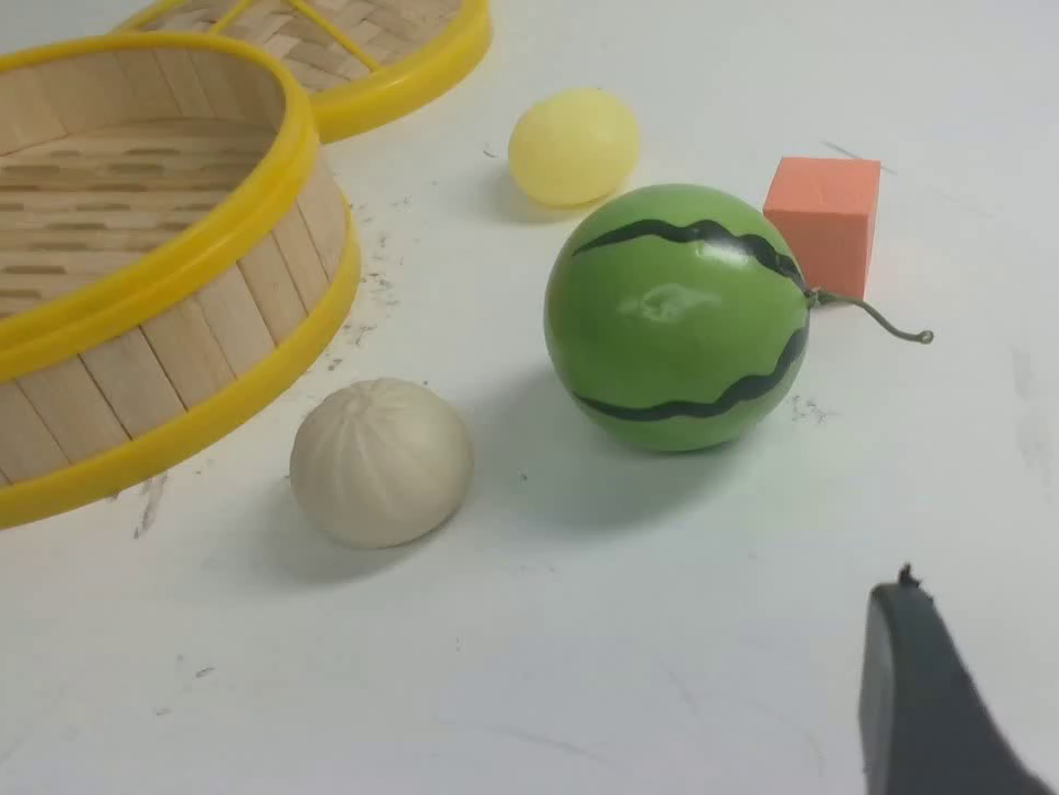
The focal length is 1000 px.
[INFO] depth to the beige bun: 27.1 cm
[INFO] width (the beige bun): 5.0 cm
